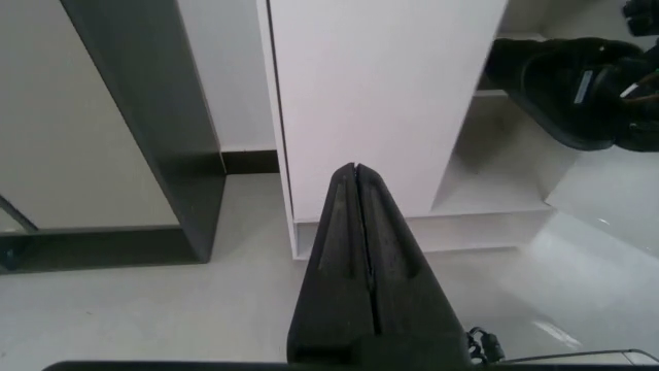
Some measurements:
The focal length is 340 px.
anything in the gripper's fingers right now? No, the fingers look closed with nothing visible between them.
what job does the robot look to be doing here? Probably moving something at an open shelf unit
the spot at (566, 83) or the point at (504, 36) nearer to camera the spot at (566, 83)
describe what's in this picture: A black gripper points toward white and grey furniture on a pale floor, with a dark object near some open shelves on the right.
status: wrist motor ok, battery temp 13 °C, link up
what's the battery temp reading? The battery temp is 13 °C.
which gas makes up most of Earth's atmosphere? Nitrogen
